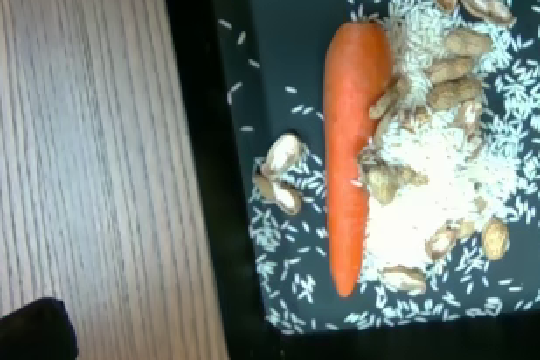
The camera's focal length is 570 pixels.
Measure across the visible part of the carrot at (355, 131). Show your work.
Actual size ≈ 13.7 cm
Endpoints: (346, 296), (361, 24)
Size in the image = √((361 - 346)² + (296 - 24)²) = 272 px
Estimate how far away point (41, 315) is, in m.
0.09
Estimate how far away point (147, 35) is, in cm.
28.6
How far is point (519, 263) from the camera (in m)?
0.29
